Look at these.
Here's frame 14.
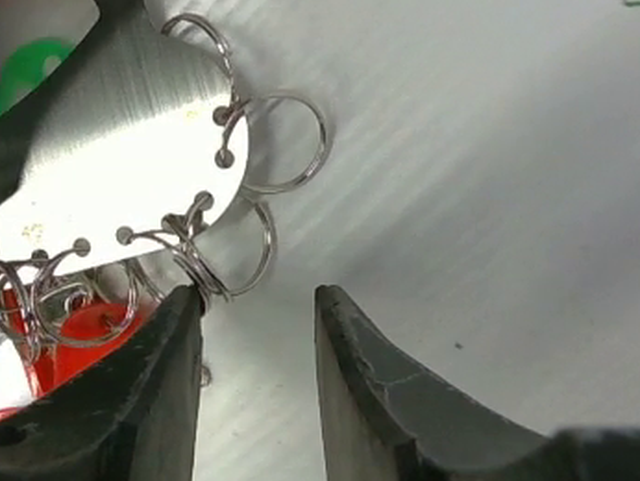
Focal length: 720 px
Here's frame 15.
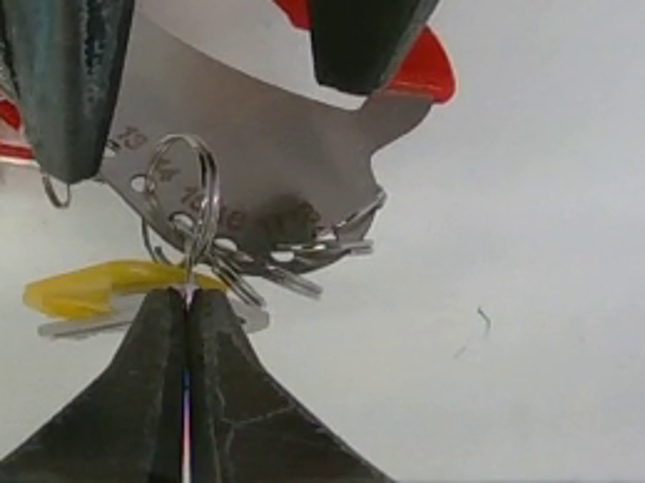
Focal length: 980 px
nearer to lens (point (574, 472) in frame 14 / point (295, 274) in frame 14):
Point (574, 472) in frame 14.
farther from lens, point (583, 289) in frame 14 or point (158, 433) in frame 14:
Point (583, 289) in frame 14.
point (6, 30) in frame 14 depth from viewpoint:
15.0 cm.
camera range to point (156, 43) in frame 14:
14.7 cm.
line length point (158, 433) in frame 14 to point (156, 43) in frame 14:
9.1 cm.
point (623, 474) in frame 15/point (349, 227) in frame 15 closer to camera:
Point (349, 227) in frame 15.
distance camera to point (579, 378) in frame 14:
15.6 cm.
